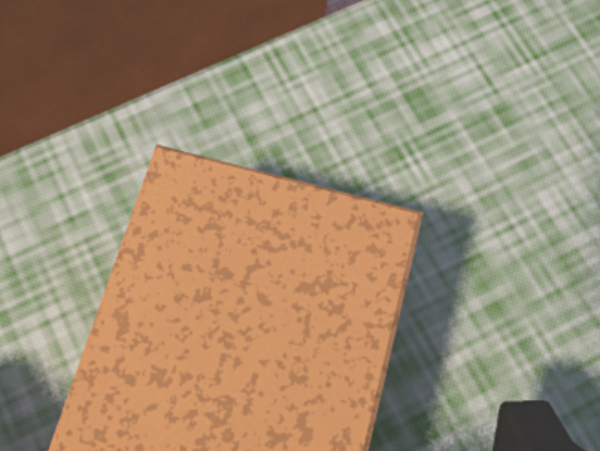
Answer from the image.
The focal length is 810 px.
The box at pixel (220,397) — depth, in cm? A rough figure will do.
~11 cm

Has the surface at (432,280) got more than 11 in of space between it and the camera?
no

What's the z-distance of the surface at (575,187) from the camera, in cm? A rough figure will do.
~16 cm

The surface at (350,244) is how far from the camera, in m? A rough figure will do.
~0.12 m

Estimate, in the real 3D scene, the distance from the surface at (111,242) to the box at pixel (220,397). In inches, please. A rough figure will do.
~2 in

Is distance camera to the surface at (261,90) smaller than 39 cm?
yes

